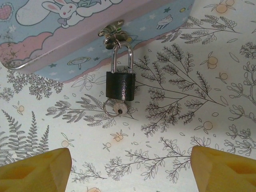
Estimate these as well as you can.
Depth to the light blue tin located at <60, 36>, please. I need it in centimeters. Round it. About 11cm
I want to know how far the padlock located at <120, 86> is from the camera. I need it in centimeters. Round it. About 16cm
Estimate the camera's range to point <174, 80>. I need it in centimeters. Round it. About 17cm
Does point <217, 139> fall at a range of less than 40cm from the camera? Yes
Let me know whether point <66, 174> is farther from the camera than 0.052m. Yes
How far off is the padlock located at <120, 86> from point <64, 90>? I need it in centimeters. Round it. About 8cm
